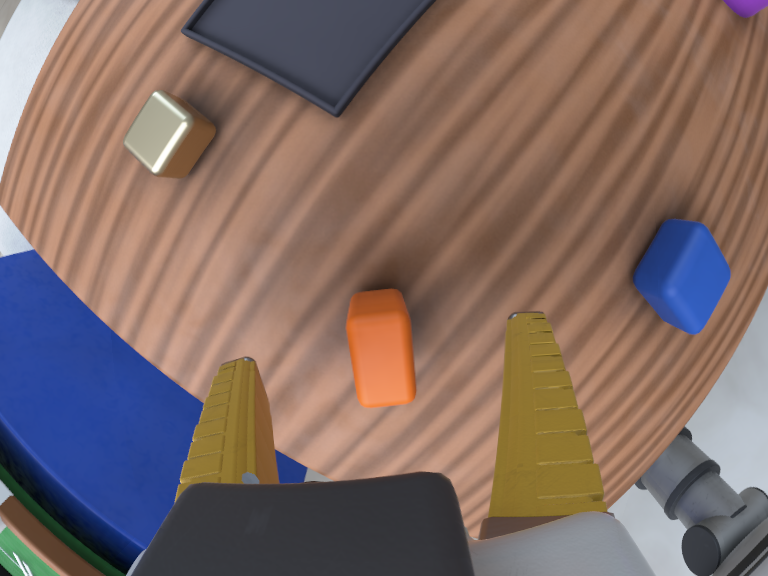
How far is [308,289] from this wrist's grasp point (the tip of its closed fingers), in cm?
6.7

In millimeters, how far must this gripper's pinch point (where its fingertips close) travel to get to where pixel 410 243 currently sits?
70

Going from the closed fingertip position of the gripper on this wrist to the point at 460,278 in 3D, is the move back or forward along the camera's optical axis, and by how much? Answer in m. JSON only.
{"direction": "forward", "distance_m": 0.034}

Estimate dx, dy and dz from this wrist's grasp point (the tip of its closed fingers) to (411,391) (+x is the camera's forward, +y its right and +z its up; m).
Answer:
(-0.002, 0.014, -0.014)

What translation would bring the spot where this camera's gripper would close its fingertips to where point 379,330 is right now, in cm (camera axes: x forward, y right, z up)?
(-1.1, -0.1, 1.7)

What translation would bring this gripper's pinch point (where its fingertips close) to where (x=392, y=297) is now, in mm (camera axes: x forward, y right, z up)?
(12, 5, 31)

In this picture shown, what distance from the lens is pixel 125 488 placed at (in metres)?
0.469

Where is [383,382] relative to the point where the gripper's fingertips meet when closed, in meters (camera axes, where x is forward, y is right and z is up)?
(-0.005, 0.001, -0.008)

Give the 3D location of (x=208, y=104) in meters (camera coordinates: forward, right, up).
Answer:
(0.174, -0.107, 0.112)

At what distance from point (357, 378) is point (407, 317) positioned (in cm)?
3.8

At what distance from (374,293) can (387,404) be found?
0.060 metres

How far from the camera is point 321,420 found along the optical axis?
22.3cm

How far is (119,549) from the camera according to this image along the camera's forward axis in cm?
40.6

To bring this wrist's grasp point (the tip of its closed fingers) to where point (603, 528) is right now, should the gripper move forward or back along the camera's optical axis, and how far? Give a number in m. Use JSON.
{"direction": "back", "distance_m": 0.131}

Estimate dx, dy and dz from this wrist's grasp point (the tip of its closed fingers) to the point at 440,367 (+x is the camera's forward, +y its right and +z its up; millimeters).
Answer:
(48, 36, -14)

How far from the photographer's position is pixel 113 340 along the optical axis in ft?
2.488

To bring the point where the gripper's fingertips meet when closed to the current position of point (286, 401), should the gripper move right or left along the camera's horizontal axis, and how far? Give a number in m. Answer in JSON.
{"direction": "left", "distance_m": 0.064}

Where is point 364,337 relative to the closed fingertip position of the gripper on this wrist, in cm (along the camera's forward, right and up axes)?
(-1.1, -0.8, 1.4)

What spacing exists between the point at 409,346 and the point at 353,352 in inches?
1.02

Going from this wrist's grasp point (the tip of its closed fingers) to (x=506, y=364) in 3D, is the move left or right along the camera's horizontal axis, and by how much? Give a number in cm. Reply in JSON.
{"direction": "right", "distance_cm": 4.4}
